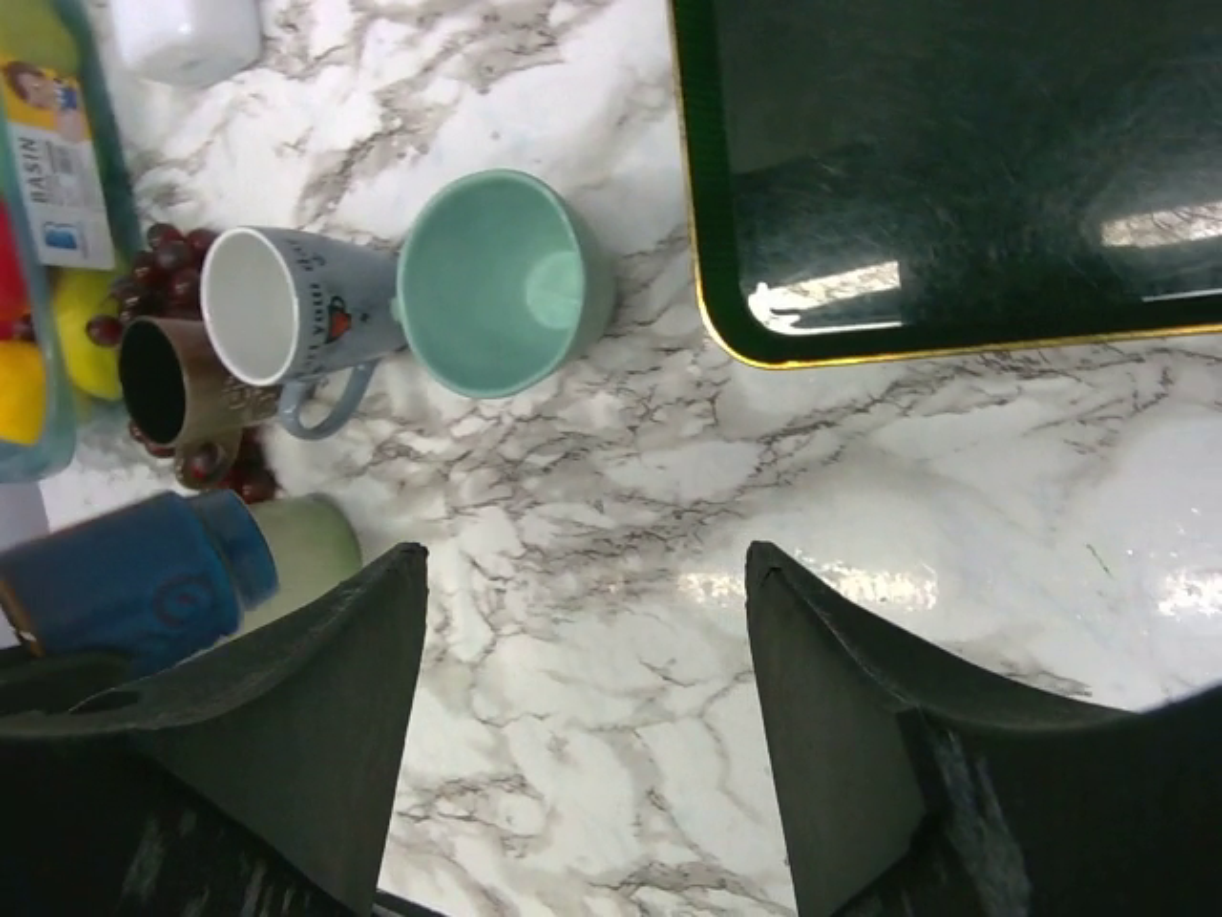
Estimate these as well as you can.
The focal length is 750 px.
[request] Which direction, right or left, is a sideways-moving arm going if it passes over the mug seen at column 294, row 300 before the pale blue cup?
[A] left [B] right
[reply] B
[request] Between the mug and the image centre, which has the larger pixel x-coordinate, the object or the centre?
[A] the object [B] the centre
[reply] B
